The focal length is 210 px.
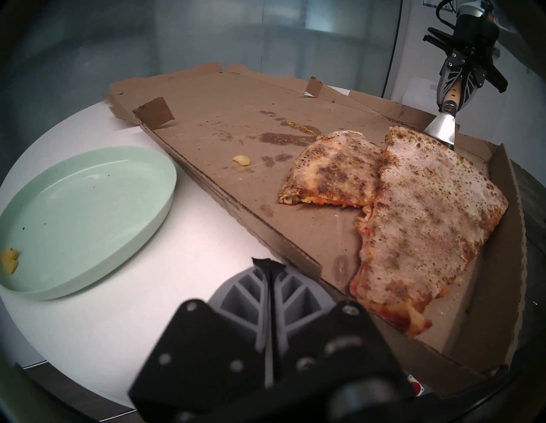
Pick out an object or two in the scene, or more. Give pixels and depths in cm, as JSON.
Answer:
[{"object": "mint-green plate", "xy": [79, 212], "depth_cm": 15.6}, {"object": "pizza slice", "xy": [428, 212], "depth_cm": 14.3}, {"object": "orange-golden slice", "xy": [334, 176], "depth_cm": 17.9}]

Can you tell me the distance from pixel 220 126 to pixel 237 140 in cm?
6.4

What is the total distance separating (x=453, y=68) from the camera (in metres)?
0.221

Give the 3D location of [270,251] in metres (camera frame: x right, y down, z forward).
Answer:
(-0.001, 0.028, 0.139)

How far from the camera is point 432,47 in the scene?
1.273m

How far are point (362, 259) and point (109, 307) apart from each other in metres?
0.154

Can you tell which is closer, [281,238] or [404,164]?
[281,238]

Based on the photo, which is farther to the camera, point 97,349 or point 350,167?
point 350,167

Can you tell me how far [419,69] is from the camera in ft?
4.691

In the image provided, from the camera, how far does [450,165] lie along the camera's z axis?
0.532 ft

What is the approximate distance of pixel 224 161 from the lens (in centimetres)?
22.8

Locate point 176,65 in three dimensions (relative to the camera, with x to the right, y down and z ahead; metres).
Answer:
(-0.360, -0.549, 0.703)

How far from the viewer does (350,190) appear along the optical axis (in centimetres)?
17.1

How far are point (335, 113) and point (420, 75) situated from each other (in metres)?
1.769

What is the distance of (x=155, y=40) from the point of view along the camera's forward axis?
23.80 inches

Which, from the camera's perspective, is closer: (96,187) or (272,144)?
(96,187)

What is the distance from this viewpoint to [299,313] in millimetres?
83

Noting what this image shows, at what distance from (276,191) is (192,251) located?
0.091m
